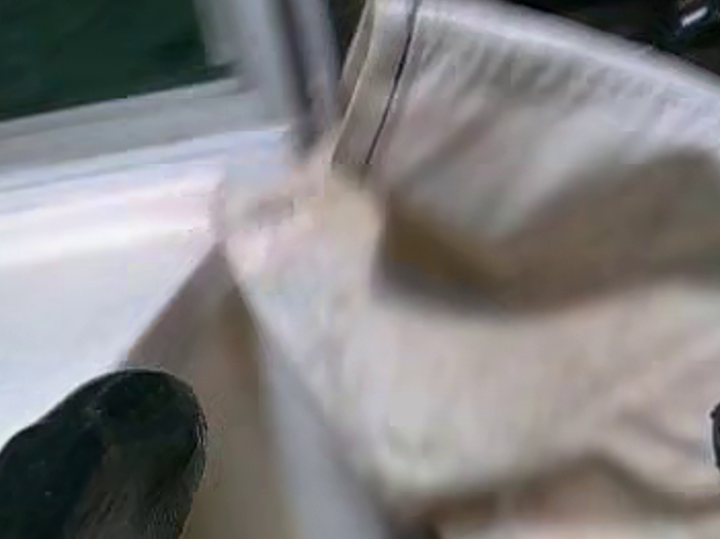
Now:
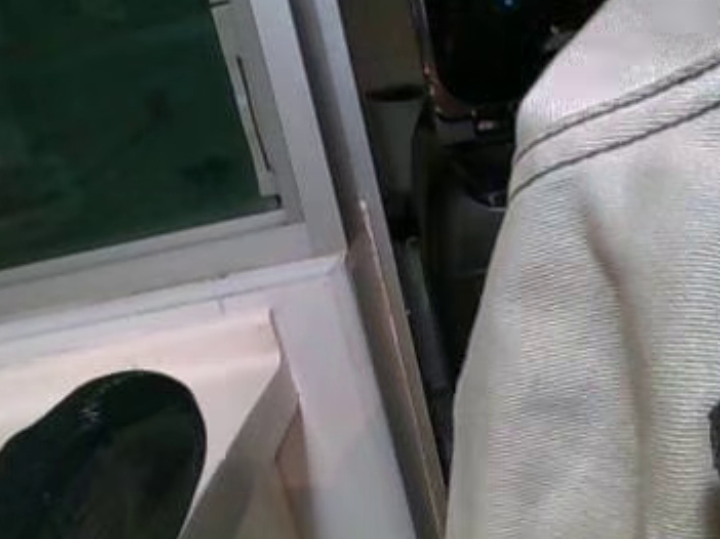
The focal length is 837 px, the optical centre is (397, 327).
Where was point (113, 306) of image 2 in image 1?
[72, 166]
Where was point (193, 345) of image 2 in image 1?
[147, 203]
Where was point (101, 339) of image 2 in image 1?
[60, 197]
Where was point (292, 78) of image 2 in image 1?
out of view
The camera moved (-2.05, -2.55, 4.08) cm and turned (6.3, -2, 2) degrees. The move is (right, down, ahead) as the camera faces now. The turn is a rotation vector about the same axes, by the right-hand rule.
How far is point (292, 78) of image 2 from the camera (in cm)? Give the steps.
In image 1: out of view, so can't triangulate
Estimated depth ≈ 51.6 cm
